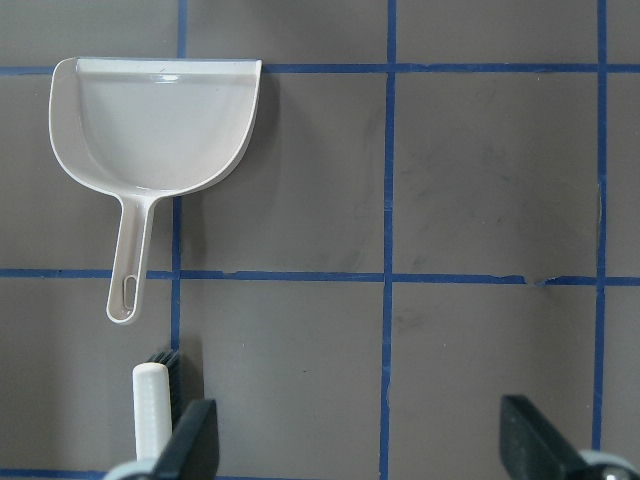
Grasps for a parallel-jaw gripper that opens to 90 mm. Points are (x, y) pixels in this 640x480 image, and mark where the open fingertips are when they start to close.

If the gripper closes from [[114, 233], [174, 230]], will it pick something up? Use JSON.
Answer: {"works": true}

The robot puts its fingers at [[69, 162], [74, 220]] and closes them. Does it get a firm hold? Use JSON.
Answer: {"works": false, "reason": "finger_hits_object"}

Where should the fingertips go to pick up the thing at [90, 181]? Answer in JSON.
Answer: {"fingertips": [[111, 233], [178, 224]]}

